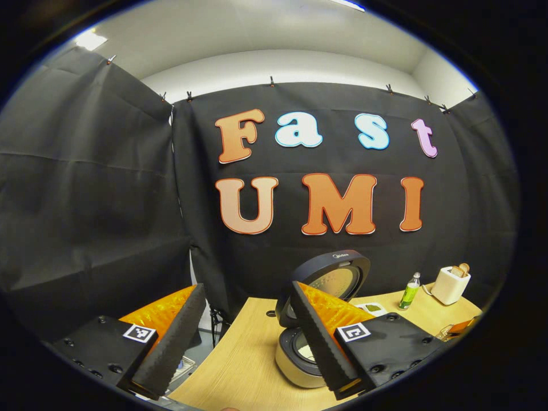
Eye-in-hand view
Question: Determine the distance from the point at (186, 264) to the point at (165, 174). [metres]
Answer: 0.593 m

Question: I need the depth offset of the point at (252, 71) relative to the point at (103, 138), please. [metres]
Answer: 0.517 m

Question: I need to know if the point at (194, 241) is closer than 2 m to the camera. Reply YES or NO.
Answer: YES

Question: From where the camera sits, does the point at (165, 174) lie nearer than the point at (145, 265)? Reply YES or NO.
Answer: NO

Question: How far is the point at (340, 83) from where the picture was taken, in metres?
Answer: 0.855 m

Question: What's the depth to the point at (186, 264), in metres?
Answer: 0.916 m

Question: Tell me how far it is between the point at (252, 71) and the point at (340, 83). [metres]
Answer: 0.599 m

